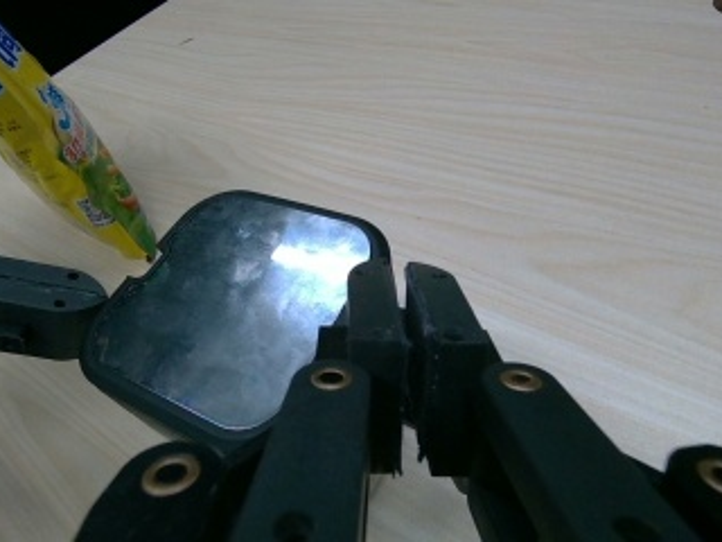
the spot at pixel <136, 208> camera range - 27 cm
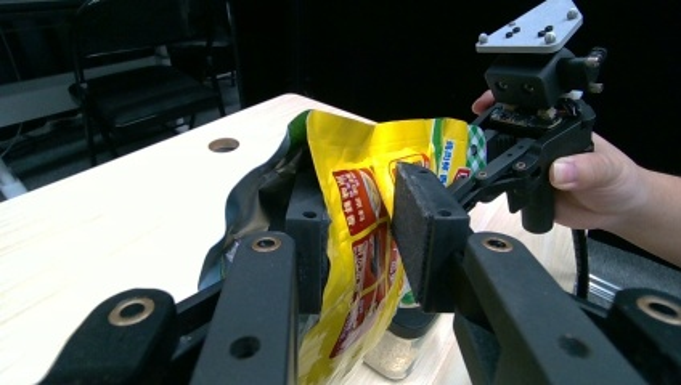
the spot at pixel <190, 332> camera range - 7 cm
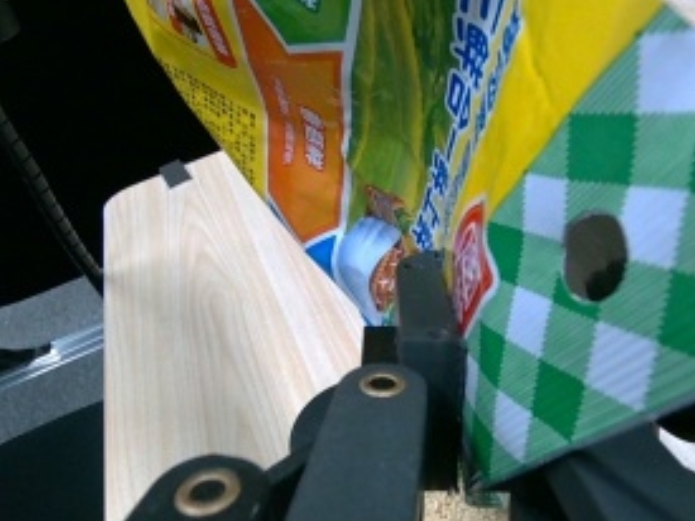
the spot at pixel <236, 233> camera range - 40 cm
